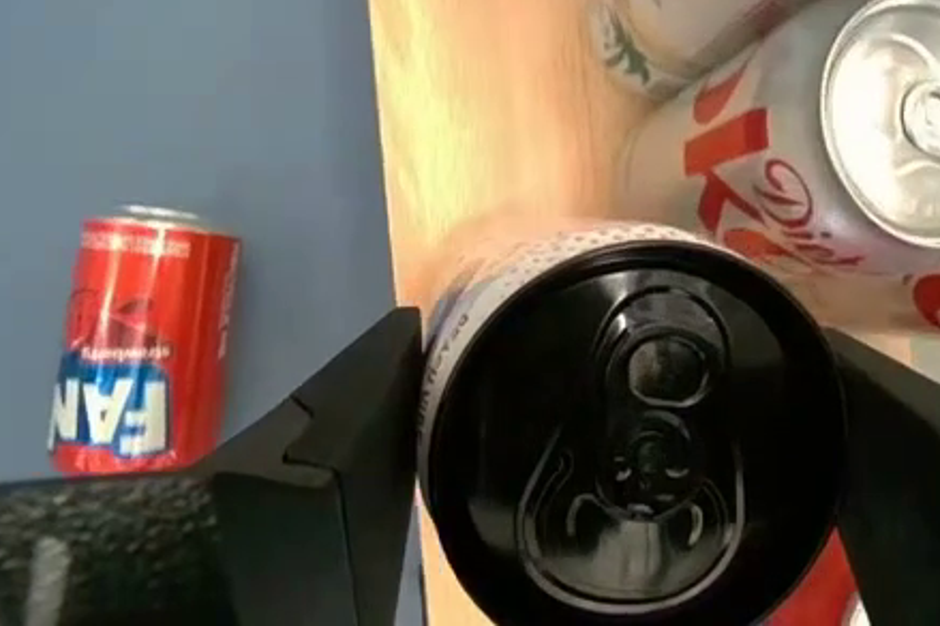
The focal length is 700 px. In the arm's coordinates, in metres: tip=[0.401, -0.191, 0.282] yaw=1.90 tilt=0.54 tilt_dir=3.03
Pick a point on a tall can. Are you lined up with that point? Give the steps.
Tall can: at (632, 461)
Where the gripper would land: (632, 361)
Gap right in the image ≈ -0.007 m
Gap up in the image ≈ -0.011 m
Image right, in the arm's axes = (cos(yaw), sin(yaw)) = (cos(1.90), sin(1.90)) = (-0.323, 0.946)
Image up, in the arm's axes = (-sin(yaw), cos(yaw)) = (-0.946, -0.323)
Move = gap right × image right + gap up × image up = -0.007 × (-0.323, 0.946) + (-0.011) × (-0.946, -0.323) = (0.013, -0.003) m
Goal = tip + move = (0.401, -0.191) + (0.013, -0.003) = (0.414, -0.194) m
Length of the move = √(0.013² + (-0.003)²) = 0.013 m
Lined up (within 0.02 m)? 0.013 < 0.02, so yes
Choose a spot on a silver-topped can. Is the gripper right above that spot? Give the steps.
Silver-topped can: at (846, 153)
Where the gripper would land: (632, 361)
Gap right in the image ≈ 0.048 m
Gap up in the image ≈ 0.039 m
Image right, in the arm's axes = (cos(yaw), sin(yaw)) = (cos(1.90), sin(1.90)) = (-0.323, 0.946)
Image up, in the arm's axes = (-sin(yaw), cos(yaw)) = (-0.946, -0.323)
Move = gap right × image right + gap up × image up = 0.048 × (-0.323, 0.946) + 0.039 × (-0.946, -0.323) = (-0.052, 0.033) m
Goal = tip + move = (0.401, -0.191) + (-0.052, 0.033) = (0.349, -0.158) m
Length of the move = √((-0.052)² + 0.033²) = 0.062 m
Lined up (within 0.02 m)? 0.062 ≥ 0.02, so no
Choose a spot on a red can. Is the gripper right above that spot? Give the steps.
Red can: at (142, 378)
Where the gripper would land: (632, 361)
Gap right in the image ≈ -0.141 m
Gap up in the image ≈ -0.015 m
Image right, in the arm's axes = (cos(yaw), sin(yaw)) = (cos(1.90), sin(1.90)) = (-0.323, 0.946)
Image up, in the arm's axes = (-sin(yaw), cos(yaw)) = (-0.946, -0.323)
Move = gap right × image right + gap up × image up = -0.141 × (-0.323, 0.946) + (-0.015) × (-0.946, -0.323) = (0.060, -0.129) m
Goal = tip + move = (0.401, -0.191) + (0.060, -0.129) = (0.461, -0.320) m
Length of the move = √(0.060² + (-0.129)²) = 0.142 m
Lined up (within 0.02 m)? 0.142 ≥ 0.02, so no
